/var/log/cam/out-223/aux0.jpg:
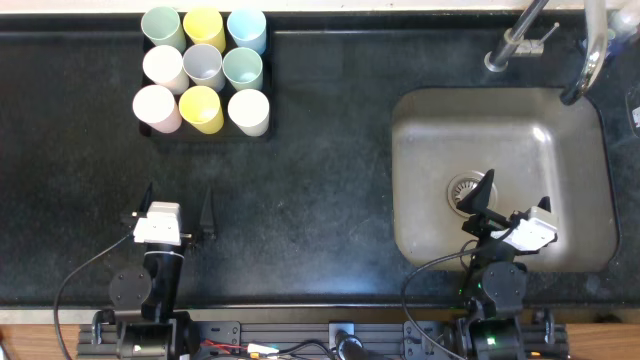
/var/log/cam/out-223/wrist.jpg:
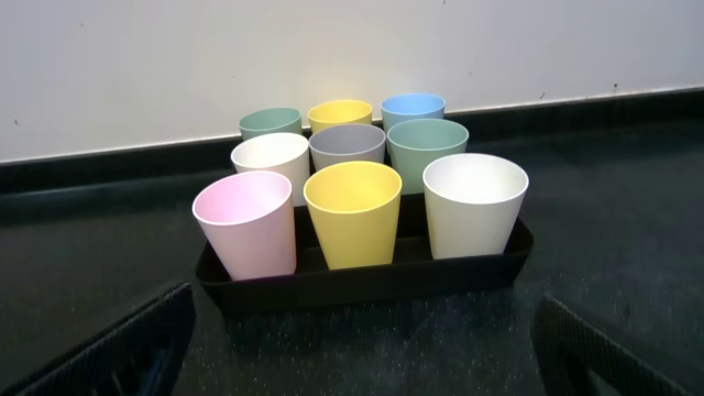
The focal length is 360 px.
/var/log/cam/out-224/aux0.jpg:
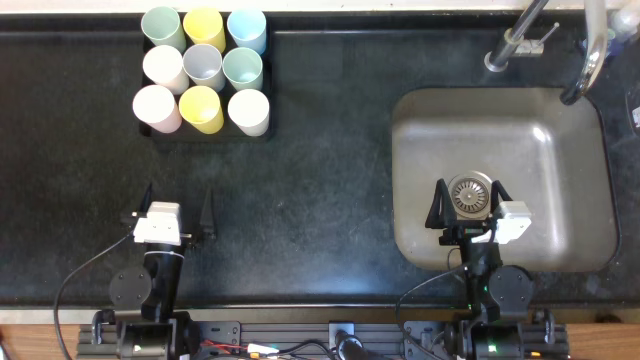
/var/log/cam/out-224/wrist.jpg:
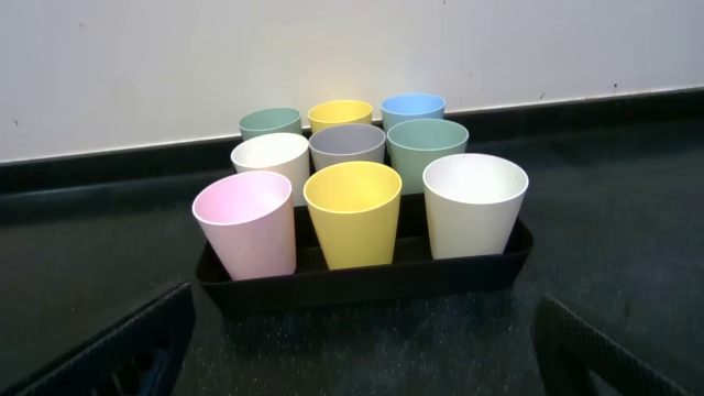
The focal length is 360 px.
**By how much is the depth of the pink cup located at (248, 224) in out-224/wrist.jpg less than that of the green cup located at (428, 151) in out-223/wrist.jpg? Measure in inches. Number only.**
2.4

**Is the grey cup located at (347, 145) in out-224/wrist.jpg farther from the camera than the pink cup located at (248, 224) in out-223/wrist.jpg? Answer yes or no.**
yes

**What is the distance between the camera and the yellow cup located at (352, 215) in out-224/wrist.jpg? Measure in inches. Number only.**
9.5

